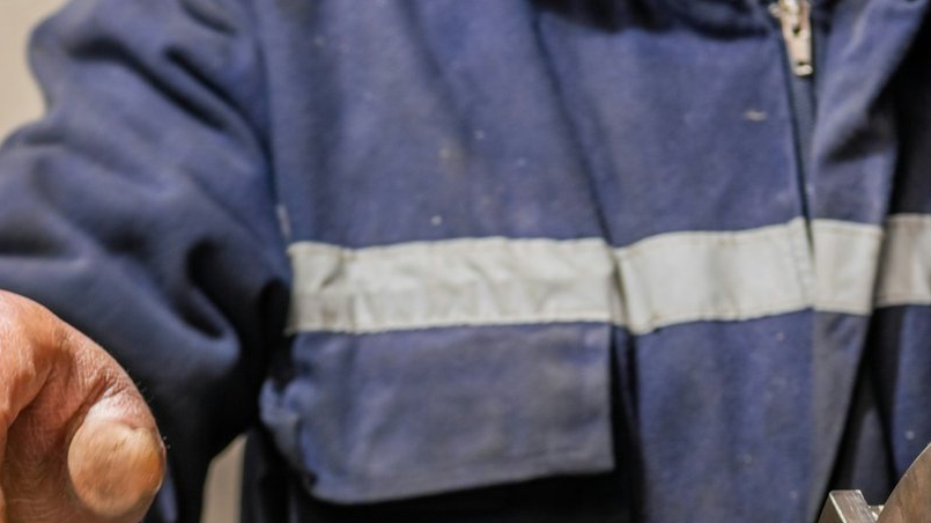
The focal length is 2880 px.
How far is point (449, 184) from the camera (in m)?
1.041
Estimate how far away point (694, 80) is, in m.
1.047
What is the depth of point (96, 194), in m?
1.032
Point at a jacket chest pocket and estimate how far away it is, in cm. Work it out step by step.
Position in the image: (442, 409)
Edges: (264, 424), (612, 397)
Span in pixels = √((612 - 264)² + (424 - 397)²) = 349 px
Actual span ≈ 12.4 cm
Depth = focal length × actual span / span in pixels = 2880 × 12.4 / 349 = 102.3 cm
